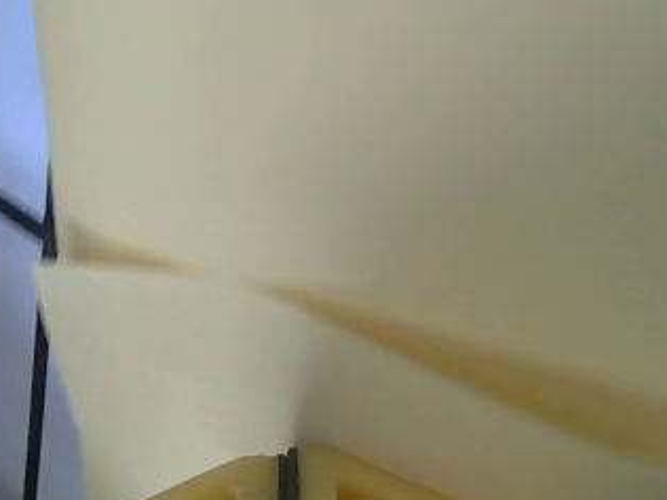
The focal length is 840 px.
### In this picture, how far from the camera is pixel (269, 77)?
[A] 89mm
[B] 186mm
A

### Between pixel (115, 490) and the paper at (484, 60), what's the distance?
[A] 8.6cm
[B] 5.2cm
A

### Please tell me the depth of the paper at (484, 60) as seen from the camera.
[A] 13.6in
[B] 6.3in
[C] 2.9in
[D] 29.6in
C

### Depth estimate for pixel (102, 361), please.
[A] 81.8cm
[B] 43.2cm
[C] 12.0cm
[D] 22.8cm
C

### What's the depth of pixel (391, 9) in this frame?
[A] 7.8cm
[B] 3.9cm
A

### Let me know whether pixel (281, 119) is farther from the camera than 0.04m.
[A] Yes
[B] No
A

